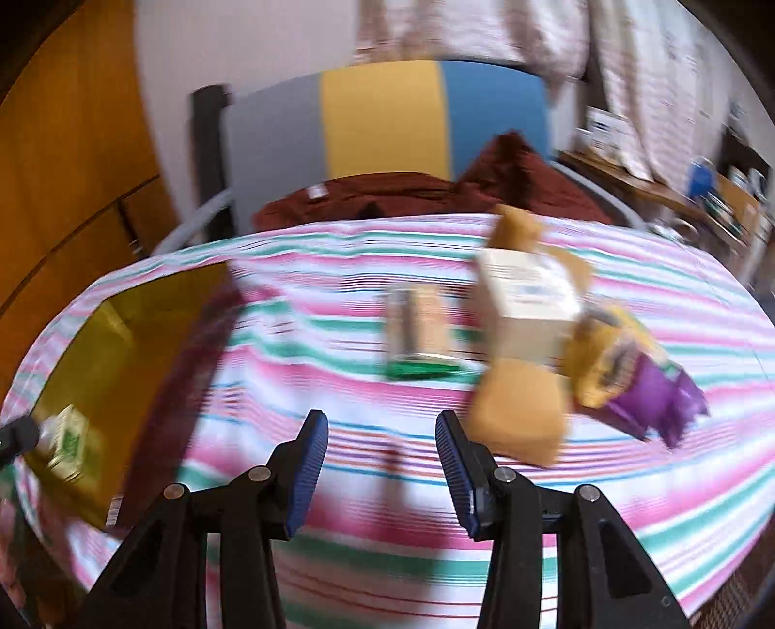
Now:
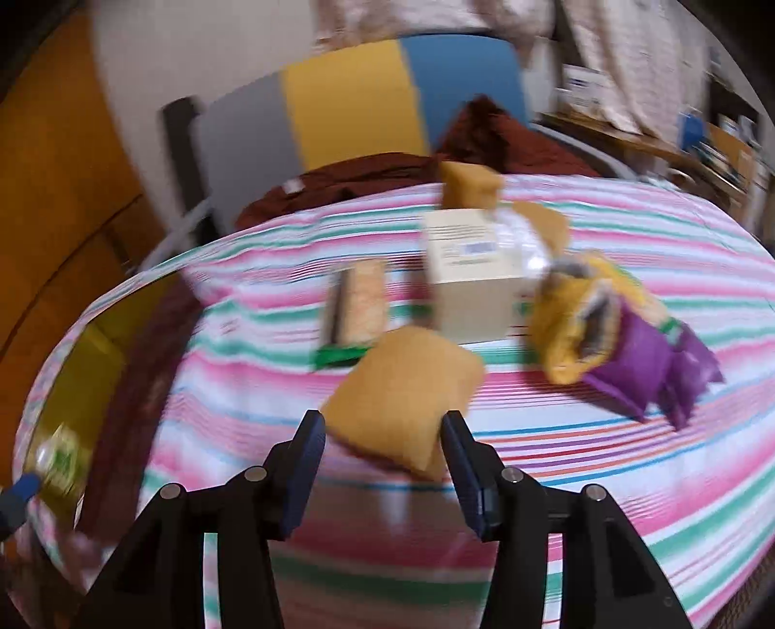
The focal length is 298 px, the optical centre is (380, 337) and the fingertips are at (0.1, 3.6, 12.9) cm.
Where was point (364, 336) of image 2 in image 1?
[437, 354]
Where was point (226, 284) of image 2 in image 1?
[271, 283]
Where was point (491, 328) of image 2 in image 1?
[535, 358]
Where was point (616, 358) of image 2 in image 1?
[631, 390]
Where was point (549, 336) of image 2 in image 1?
[581, 368]
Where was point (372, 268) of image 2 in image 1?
[430, 291]
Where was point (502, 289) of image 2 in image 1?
[551, 327]
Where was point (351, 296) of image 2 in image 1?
[418, 316]
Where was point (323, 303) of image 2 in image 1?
[382, 318]
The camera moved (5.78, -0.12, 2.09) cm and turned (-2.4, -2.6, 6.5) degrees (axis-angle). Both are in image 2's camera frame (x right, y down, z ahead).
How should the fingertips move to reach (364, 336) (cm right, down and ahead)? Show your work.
Match in image 1: (437, 354)
Lens distortion: small
Corrected for the turn = (437, 354) rotated by (2.4, 2.6, -6.5) degrees = (452, 334)
Shift in x = 452 - 364 = 88 px
Pixels from centre = 452 - 380 = 72 px
Depth = (focal length * move right - pixels from centre * move ahead) / shift = (298 * 5.78 - 72 * 2.09) / 88 = (1722.44 - 150.48) / 88 = 1571.96 / 88 = 17.9 cm
Right of the camera = (x - centre x) * depth / focal length = (364 - 380) * 17.9 / 298 = -1.0 cm
Down from the camera = (y - centre y) * depth / focal length = (336 - 337) * 17.9 / 298 = -0.1 cm
Offset = (right, down, depth) - fingertips = (-1.0, -0.1, 17.9) - (0.1, 3.6, 12.9) = (-1.1, -3.7, 5.0) cm
Is that point where the fingertips would close? no
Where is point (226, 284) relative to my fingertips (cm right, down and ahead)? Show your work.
Match in image 1: (271, 283)
Lens distortion: too large to triangulate
Estimated depth ~ 29.1 cm
Right of the camera ~ -16.8 cm
Down from the camera ~ -5.9 cm
Offset = (right, down, depth) - fingertips = (-16.8, -5.9, 29.1) - (0.1, 3.6, 12.9) = (-16.9, -9.5, 16.2) cm
Is that point where the fingertips would close? no
